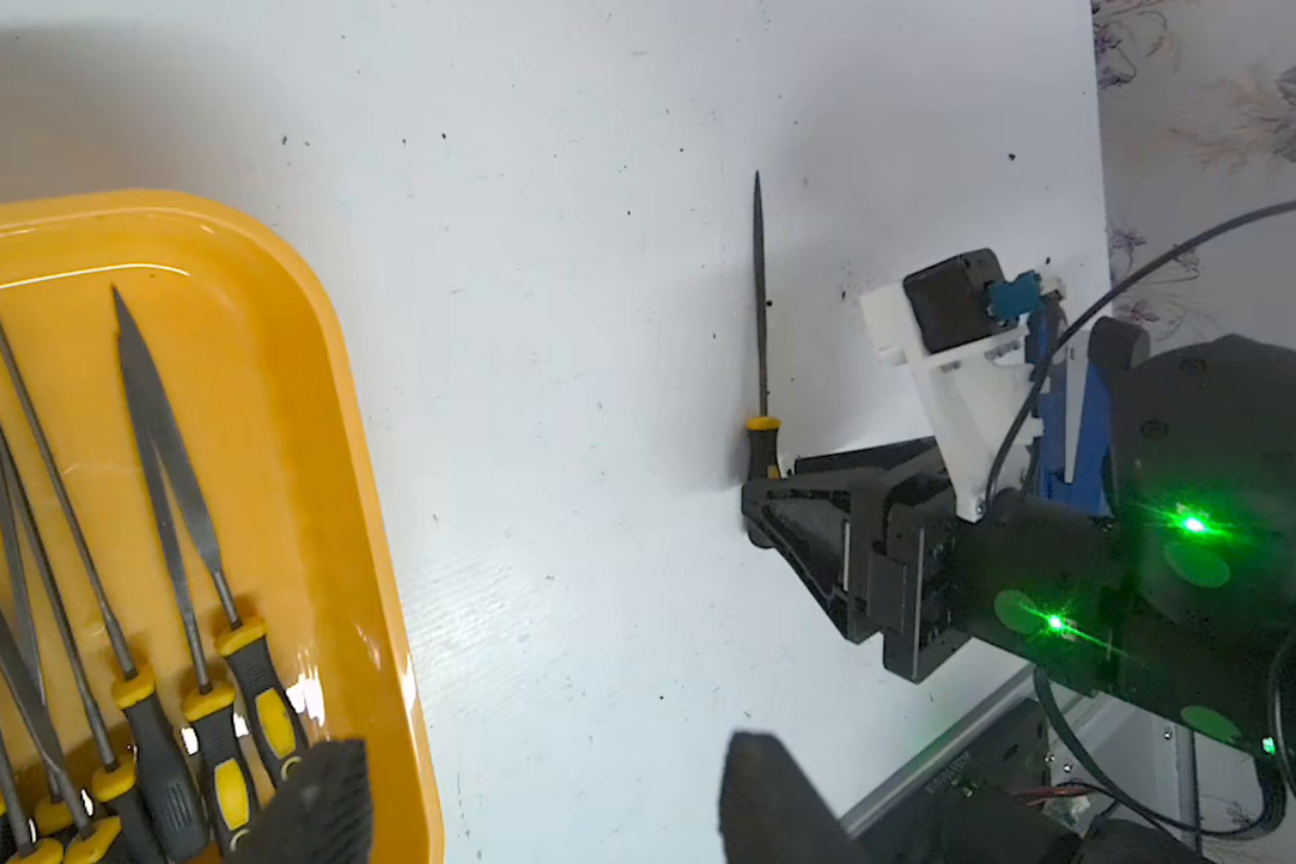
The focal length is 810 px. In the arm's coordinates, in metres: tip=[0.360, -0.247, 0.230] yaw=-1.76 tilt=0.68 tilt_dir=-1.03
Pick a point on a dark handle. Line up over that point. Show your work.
Dark handle: pixel (274, 725)
Spot straight below the gripper: (229, 454)
Gap right in the picture ~ 0.011 m
Gap up in the picture ~ -0.089 m
Picture right, in the arm's axes = (cos(yaw), sin(yaw)) = (cos(-1.76), sin(-1.76)) = (-0.188, -0.982)
Picture up, in the arm's axes = (-sin(yaw), cos(yaw)) = (0.982, -0.188)
Move = gap right * picture right + gap up * picture up = 0.011 * (-0.188, -0.982) + (-0.089) * (0.982, -0.188) = (-0.089, 0.006) m
Goal = tip + move = (0.360, -0.247) + (-0.089, 0.006) = (0.271, -0.241) m
Distance to move = sqrt((-0.089)**2 + 0.006**2) = 0.089 m
Lined up before moving (within 0.02 m)? 0.089 >= 0.02, so no
